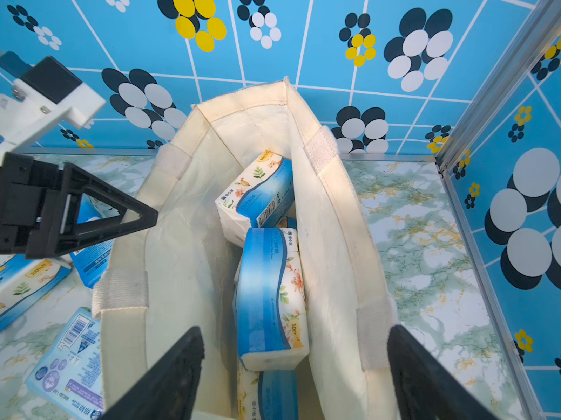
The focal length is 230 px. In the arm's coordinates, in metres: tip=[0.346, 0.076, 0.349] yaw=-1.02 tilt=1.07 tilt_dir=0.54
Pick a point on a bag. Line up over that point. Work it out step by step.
Bag: at (165, 287)
Going straight down, the gripper lands at: (287, 363)
Offset right in the picture ≈ -0.124 m
Offset up in the picture ≈ 0.058 m
Picture right, in the arm's axes = (cos(yaw), sin(yaw)) = (cos(-1.02), sin(-1.02)) = (0.523, -0.852)
Picture up, in the arm's axes = (-sin(yaw), cos(yaw)) = (0.852, 0.523)
Move = offset right × picture right + offset up × picture up = -0.124 × (0.523, -0.852) + 0.058 × (0.852, 0.523) = (-0.015, 0.136) m
Goal = tip + move = (0.346, 0.076) + (-0.015, 0.136) = (0.331, 0.212) m
Distance to move = √((-0.015)² + 0.136²) = 0.137 m
Lined up before moving (within 0.02 m)? 0.137 ≥ 0.02, so no
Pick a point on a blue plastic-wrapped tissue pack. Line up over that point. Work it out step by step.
Blue plastic-wrapped tissue pack: at (65, 378)
Going straight down, the gripper lands at: (287, 363)
Offset right in the picture ≈ -0.296 m
Offset up in the picture ≈ -0.013 m
Picture right, in the arm's axes = (cos(yaw), sin(yaw)) = (cos(-1.02), sin(-1.02)) = (0.523, -0.852)
Picture up, in the arm's axes = (-sin(yaw), cos(yaw)) = (0.852, 0.523)
Move = offset right × picture right + offset up × picture up = -0.296 × (0.523, -0.852) + (-0.013) × (0.852, 0.523) = (-0.166, 0.245) m
Goal = tip + move = (0.346, 0.076) + (-0.166, 0.245) = (0.180, 0.321) m
Distance to move = √((-0.166)² + 0.245²) = 0.296 m
Lined up before moving (within 0.02 m)? 0.296 ≥ 0.02, so no
